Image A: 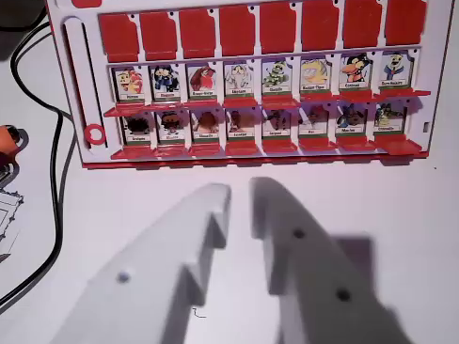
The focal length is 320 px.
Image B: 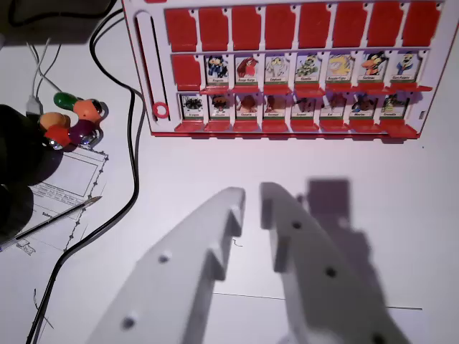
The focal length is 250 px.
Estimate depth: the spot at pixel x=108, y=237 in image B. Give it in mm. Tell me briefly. Estimated at 285 mm.
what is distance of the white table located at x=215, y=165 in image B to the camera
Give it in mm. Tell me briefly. Roughly 297 mm from the viewpoint.
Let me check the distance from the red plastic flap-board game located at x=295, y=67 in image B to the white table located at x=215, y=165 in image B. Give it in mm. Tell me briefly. Around 137 mm, point to point.
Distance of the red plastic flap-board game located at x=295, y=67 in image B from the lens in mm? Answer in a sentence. The depth is 254 mm.
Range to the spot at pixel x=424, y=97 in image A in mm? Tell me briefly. Looks like 273 mm.
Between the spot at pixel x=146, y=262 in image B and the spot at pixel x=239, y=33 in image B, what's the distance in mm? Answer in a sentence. I get 233 mm.
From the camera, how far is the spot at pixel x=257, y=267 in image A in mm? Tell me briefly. Estimated at 269 mm.
